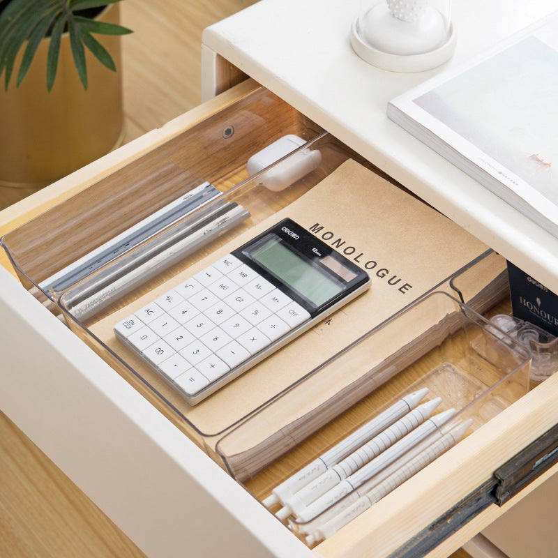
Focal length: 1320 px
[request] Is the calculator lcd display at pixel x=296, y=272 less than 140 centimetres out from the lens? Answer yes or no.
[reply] Yes
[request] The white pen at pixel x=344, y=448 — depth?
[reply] 90.4 centimetres
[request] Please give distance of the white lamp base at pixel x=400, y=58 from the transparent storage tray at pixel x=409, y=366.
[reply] 23.4 centimetres
